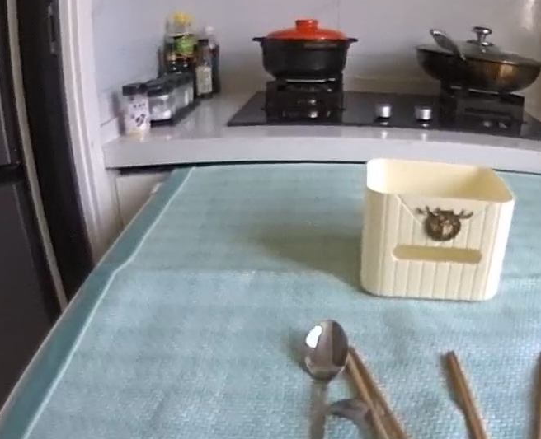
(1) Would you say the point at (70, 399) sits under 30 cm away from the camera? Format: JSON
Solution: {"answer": false}
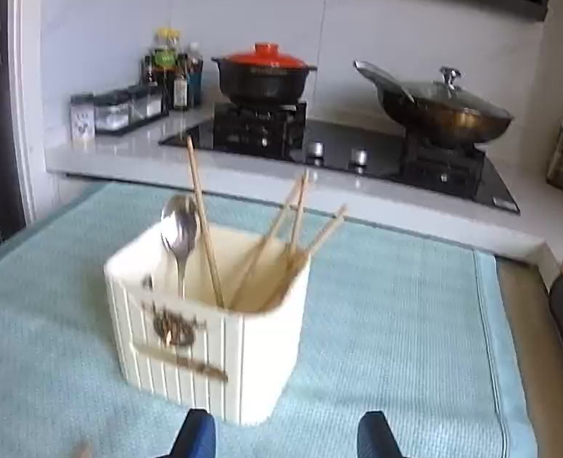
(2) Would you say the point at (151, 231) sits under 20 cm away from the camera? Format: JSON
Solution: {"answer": false}
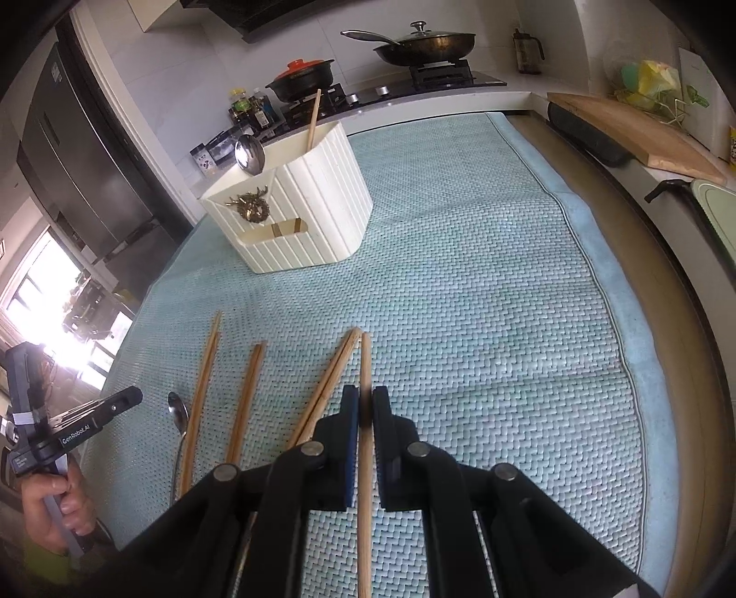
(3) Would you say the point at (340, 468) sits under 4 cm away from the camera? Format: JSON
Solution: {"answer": false}
